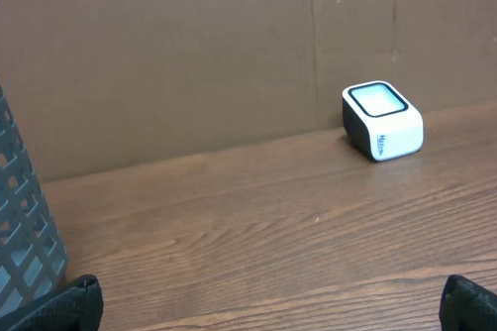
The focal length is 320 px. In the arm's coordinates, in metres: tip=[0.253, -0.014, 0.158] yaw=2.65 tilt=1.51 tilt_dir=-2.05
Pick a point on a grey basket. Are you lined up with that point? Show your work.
Grey basket: pixel (8, 259)
Spot straight below the gripper: below the image
Gap right in the image: about -0.208 m
Gap up in the image: about 0.115 m
Image right, in the arm's axes = (cos(yaw), sin(yaw)) = (cos(2.65), sin(2.65)) = (-0.882, 0.472)
Image up, in the arm's axes = (-sin(yaw), cos(yaw)) = (-0.472, -0.882)
Move = gap right * image right + gap up * image up = -0.208 * (-0.882, 0.472) + 0.115 * (-0.472, -0.882) = (0.129, -0.200) m
Goal = tip + move = (0.253, -0.014) + (0.129, -0.200) = (0.382, -0.214) m
Distance to move = sqrt(0.129^2 + (-0.200)^2) = 0.238 m
Lined up (within 0.02 m)? 0.238 >= 0.02, so no
